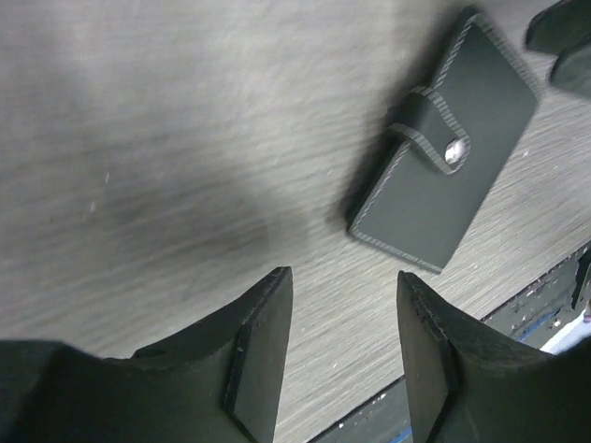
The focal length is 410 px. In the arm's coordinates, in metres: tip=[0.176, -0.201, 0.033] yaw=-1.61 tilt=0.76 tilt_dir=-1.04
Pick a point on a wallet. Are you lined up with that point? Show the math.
Wallet: at (421, 215)
Where the gripper would land if lowered straight down: (304, 248)
Gap right in the image ≈ 0.053 m
Gap up in the image ≈ 0.005 m
Image right, in the arm's axes = (cos(yaw), sin(yaw)) = (cos(-1.61), sin(-1.61)) = (-0.039, -0.999)
Image up, in the arm's axes = (-sin(yaw), cos(yaw)) = (0.999, -0.039)
Move = gap right · image right + gap up · image up = 0.053 · (-0.039, -0.999) + 0.005 · (0.999, -0.039) = (0.003, -0.053) m
Target = tip + move = (0.176, -0.201) + (0.003, -0.053) = (0.179, -0.254) m
Length of the move = √(0.003² + (-0.053)²) = 0.053 m
Lined up (within 0.02 m)? 0.053 ≥ 0.02, so no
